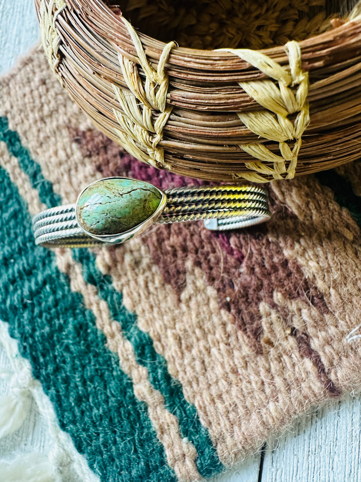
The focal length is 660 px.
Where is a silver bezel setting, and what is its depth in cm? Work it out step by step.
Position in the image: (134, 230)
Edge pixels: (81, 228), (164, 206)
Size in pixels = √((164 - 81)² + (228 - 206)²) = 86 px
Actual size ≈ 2.2 cm
Depth = focal length · actual size / size in pixels = 660 · 2.2 / 86 = 16.9 cm
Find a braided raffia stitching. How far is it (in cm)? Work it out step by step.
Position in the image: (149, 101)
Edge pixels: (123, 17), (146, 162)
Size in pixels = √((146 - 123)² + (162 - 17)²) = 147 px
Actual size ≈ 3.4 cm
Depth = focal length · actual size / size in pixels = 660 · 3.4 / 147 = 15.3 cm
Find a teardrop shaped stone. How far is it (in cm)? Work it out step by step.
Position in the image: (116, 206)
Edge pixels: (77, 214), (161, 194)
Size in pixels = √((161 - 77)² + (214 - 194)²) = 86 px
Actual size ≈ 2.2 cm
Depth = focal length · actual size / size in pixels = 660 · 2.2 / 86 = 16.9 cm
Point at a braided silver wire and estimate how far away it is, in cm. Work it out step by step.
Position in the image: (174, 210)
Edge pixels: (34, 230), (267, 201)
Size in pixels = √((267 - 34)² + (230 - 201)²) = 235 px
Actual size ≈ 6.4 cm
Depth = focal length · actual size / size in pixels = 660 · 6.4 / 235 = 18.0 cm
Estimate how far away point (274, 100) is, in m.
0.144
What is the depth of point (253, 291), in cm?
20.1
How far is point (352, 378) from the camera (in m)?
0.193
